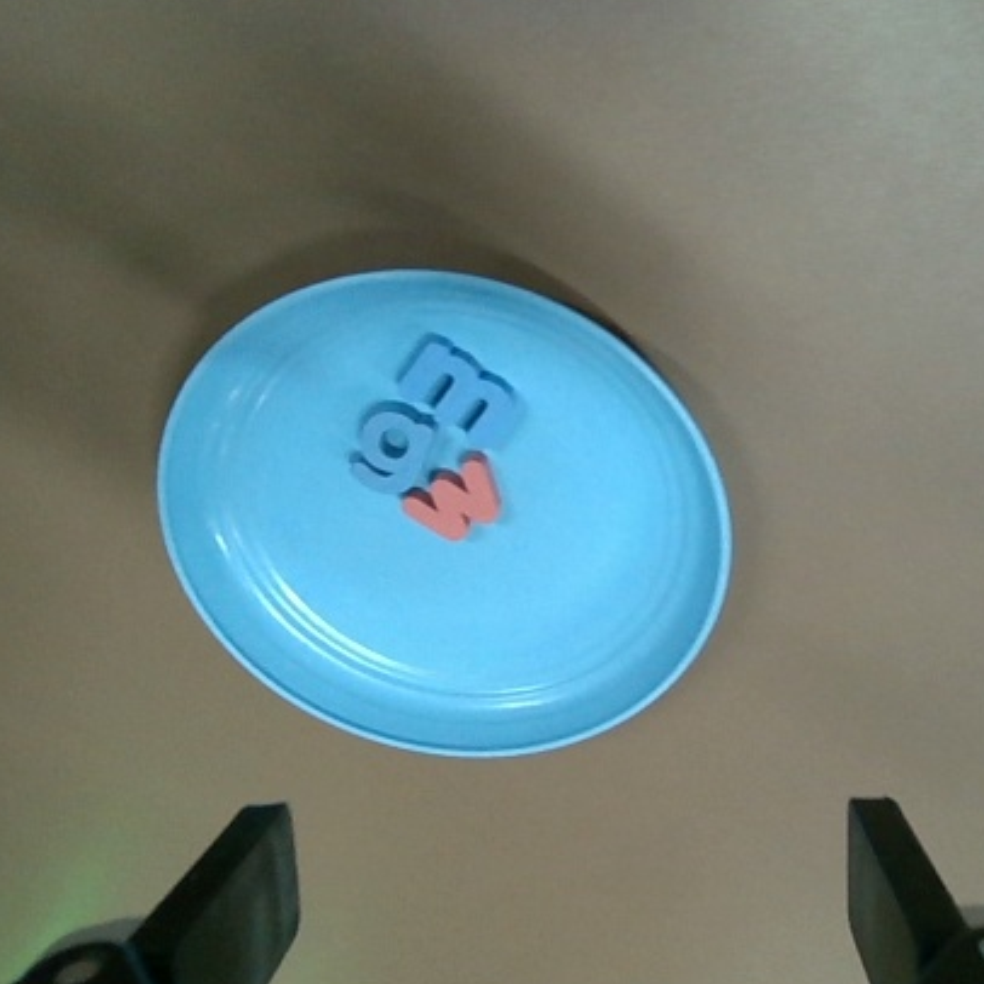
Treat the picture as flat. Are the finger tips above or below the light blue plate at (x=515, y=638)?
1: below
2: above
1
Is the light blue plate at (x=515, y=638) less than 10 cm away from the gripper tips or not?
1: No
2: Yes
1
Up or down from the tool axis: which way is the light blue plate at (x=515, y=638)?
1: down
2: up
1
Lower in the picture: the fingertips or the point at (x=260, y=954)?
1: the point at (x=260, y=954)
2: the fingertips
1
